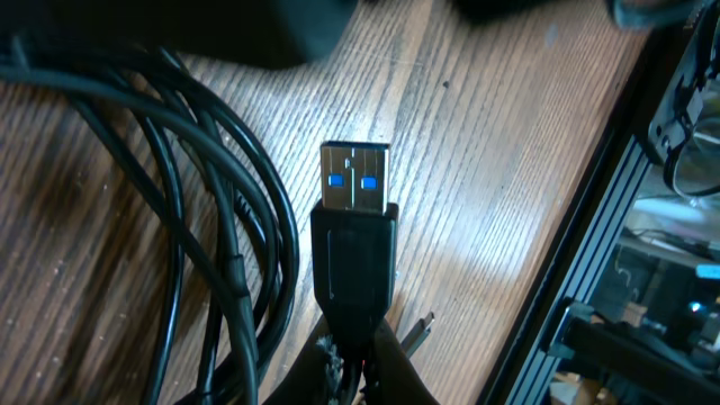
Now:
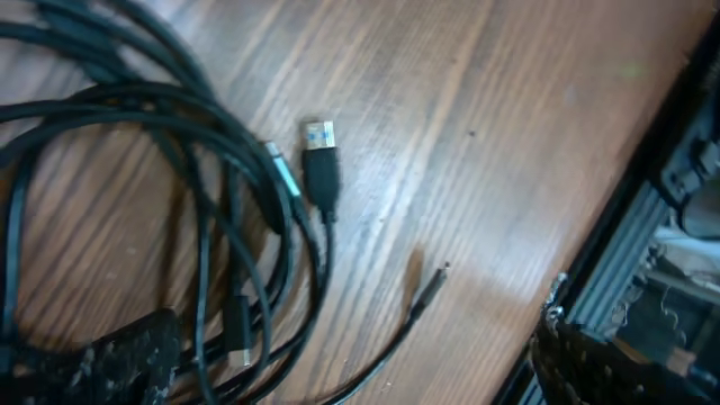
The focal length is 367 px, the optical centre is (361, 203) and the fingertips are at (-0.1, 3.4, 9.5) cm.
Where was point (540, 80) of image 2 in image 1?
[520, 18]
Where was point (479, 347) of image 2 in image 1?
[466, 334]
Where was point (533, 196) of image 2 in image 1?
[516, 158]
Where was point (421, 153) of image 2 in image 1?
[385, 109]
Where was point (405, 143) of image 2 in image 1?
[365, 97]
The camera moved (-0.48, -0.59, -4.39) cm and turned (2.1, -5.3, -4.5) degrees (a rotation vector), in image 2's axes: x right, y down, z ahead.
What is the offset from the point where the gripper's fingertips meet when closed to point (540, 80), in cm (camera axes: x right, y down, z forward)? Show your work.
In image 1: (520, 18)
Lens distortion: small
Corrected for the turn = (520, 18) rotated by (-2.1, 5.3, 4.5) degrees = (573, 41)
Disparity in y = 41 − 80 = -39 px
Pixels from centre = 41 − 203 = -162 px
Depth = (focal length × move down − pixels from centre × move ahead) / disparity = (367 × (-0.59) − (-162) × (-4.39)) / (-39) = (-216.53 − 711.18) / (-39) = -927.71 / (-39) = 23.8 cm
Right of the camera ≈ 11.8 cm
Down from the camera ≈ -8.1 cm
Offset = (right, down, depth) − fingertips = (11.8, -8.1, 23.8) − (-0.1, 3.4, 9.5) = (11.9, -11.5, 14.3) cm
If I closed now, would that point be between the fingertips? no
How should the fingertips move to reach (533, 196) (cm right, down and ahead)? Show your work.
In image 1: (516, 158)
Lens distortion: small
Corrected for the turn = (516, 158) rotated by (-2.1, 5.3, 4.5) degrees = (560, 184)
Disparity in x = 560 − 533 = 27 px
Pixels from centre = 560 − 361 = 199 px
Depth = (focal length × move right − pixels from centre × move ahead) / disparity = (367 × (-0.48) − 199 × (-4.39)) / 27 = (-176.16 − (-873.61)) / 27 = 697.45 / 27 = 25.8 cm
Right of the camera ≈ 12.3 cm
Down from the camera ≈ -0.5 cm
Offset = (right, down, depth) − fingertips = (12.3, -0.5, 25.8) − (-0.1, 3.4, 9.5) = (12.4, -3.9, 16.3) cm
If I closed now, would that point be between the fingertips? no
